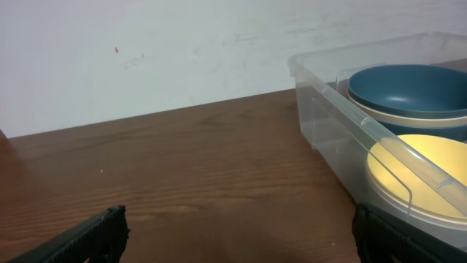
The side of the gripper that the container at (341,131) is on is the right.
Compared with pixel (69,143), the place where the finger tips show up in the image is lower.
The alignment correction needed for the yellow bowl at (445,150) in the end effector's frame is 231 millimeters to the right and 60 millimeters down.
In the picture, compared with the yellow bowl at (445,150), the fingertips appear lower.
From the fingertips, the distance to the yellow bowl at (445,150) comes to 283 millimeters.
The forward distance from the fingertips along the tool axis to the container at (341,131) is 170 millimeters.
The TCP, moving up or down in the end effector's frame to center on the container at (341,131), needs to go 46 millimeters down.
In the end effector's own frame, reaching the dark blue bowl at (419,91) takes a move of 302 millimeters to the right, 38 millimeters down and 306 millimeters forward.
